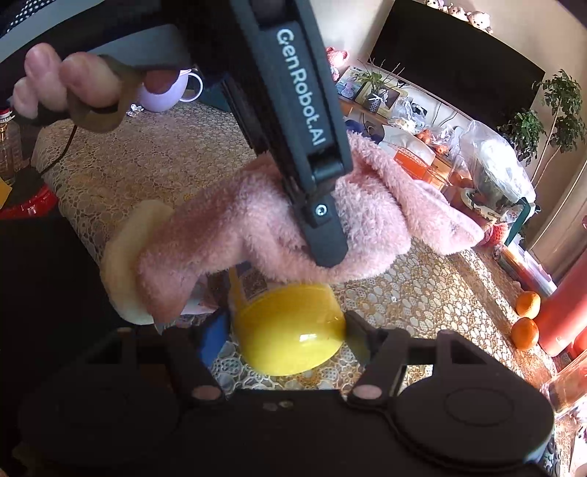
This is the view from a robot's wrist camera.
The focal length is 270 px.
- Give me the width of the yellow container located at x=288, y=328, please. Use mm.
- Maybe 50 mm.
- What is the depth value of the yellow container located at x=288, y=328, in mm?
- I'd say 111 mm.
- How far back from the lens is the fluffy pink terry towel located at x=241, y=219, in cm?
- 12 cm from the camera.
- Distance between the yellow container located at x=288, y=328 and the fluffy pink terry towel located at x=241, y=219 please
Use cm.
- It's about 5 cm.
